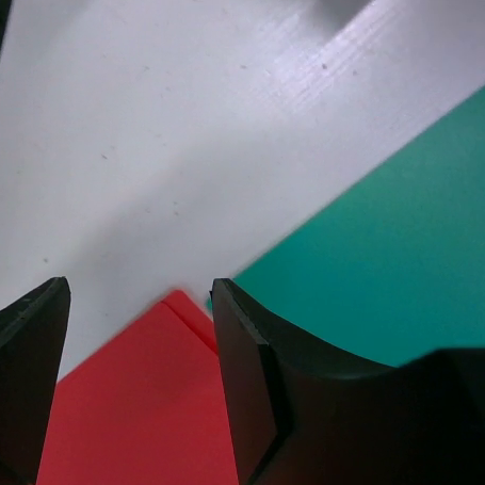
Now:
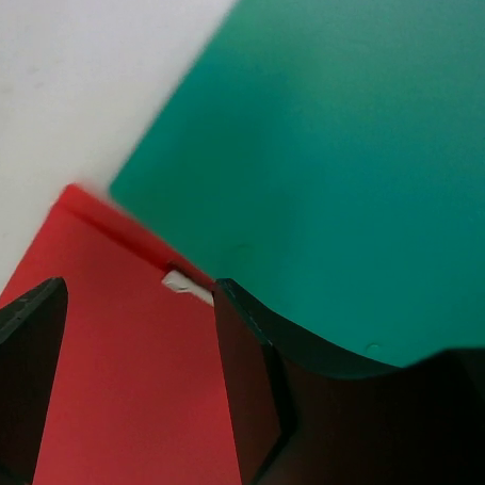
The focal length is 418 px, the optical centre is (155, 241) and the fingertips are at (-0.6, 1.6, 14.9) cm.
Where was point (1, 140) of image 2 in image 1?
[130, 243]
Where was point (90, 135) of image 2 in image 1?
[204, 257]
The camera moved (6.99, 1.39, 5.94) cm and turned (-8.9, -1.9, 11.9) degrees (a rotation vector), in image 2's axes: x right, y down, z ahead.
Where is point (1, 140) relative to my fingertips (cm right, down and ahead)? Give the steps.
Same point in image 1: (130, 243)
Lens distortion: small
Without the rotation = (130, 243) rotated by (8.9, 1.9, -11.9) degrees = (138, 182)
Disparity in x = 138 − 1 = 137 px
Pixels from centre = 138 − 155 = -17 px
Depth = (focal length × move right − pixels from centre × move ahead) ÷ disparity = (418 × 6.99 − (-17) × 5.94) ÷ 137 = (2921.82 − (-100.98)) ÷ 137 = 3022.8 ÷ 137 = 22.1 cm
Right of the camera = (x − centre x) × depth ÷ focal length = (1 − 155) × 22.1 ÷ 418 = -8.1 cm
Down from the camera = (y − centre y) × depth ÷ focal length = (140 − 241) × 22.1 ÷ 418 = -5.3 cm
From the fingertips = (right, down, depth) − fingertips = (-8.1, -5.3, 22.1) − (-0.6, 1.6, 14.9) = (-7.5, -6.9, 7.2) cm
Between the fingers? no
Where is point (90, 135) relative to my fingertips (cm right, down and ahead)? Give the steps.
Same point in image 1: (204, 257)
Lens distortion: small
Without the rotation = (204, 257) rotated by (8.9, 1.9, -11.9) degrees = (214, 180)
Disparity in x = 214 − 90 = 124 px
Pixels from centre = 214 − 155 = 59 px
Depth = (focal length × move right − pixels from centre × move ahead) ÷ disparity = (418 × 6.99 − 59 × 5.94) ÷ 124 = (2921.82 − 350.46) ÷ 124 = 2571.36 ÷ 124 = 20.7 cm
Right of the camera = (x − centre x) × depth ÷ focal length = (90 − 155) × 20.7 ÷ 418 = -3.2 cm
Down from the camera = (y − centre y) × depth ÷ focal length = (135 − 241) × 20.7 ÷ 418 = -5.2 cm
From the fingertips = (right, down, depth) − fingertips = (-3.2, -5.2, 20.7) − (-0.6, 1.6, 14.9) = (-2.6, -6.8, 5.8) cm
Between the fingers? no
